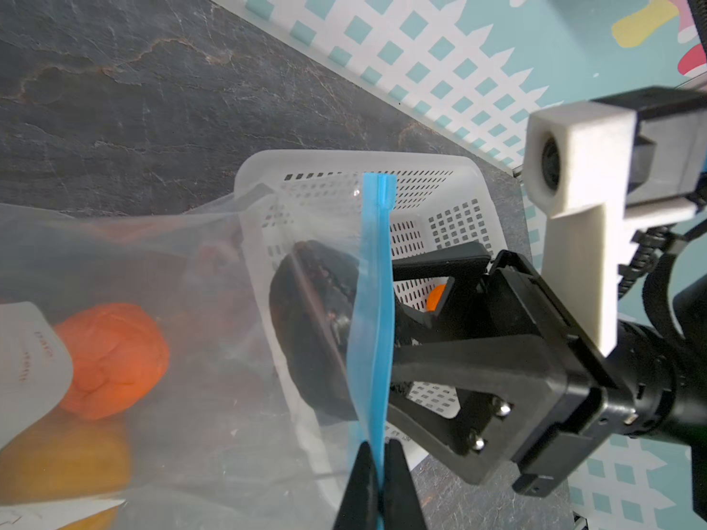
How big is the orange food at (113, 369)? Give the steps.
Real size ~ 7.2 cm
Edges: (109, 304), (117, 412)
Size in the image = sqrt((117 - 109)**2 + (412 - 304)**2) = 108 px
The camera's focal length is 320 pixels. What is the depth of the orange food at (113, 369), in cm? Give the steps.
Distance from the camera = focal length * real size / size in the image = 320 * 7.2 / 108 = 21.3 cm
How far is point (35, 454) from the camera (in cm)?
19.0
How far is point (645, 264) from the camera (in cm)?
13.6
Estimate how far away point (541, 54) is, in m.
0.51
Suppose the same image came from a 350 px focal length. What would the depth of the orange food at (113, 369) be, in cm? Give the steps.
Distance from the camera = focal length * real size / size in the image = 350 * 7.2 / 108 = 23.3 cm
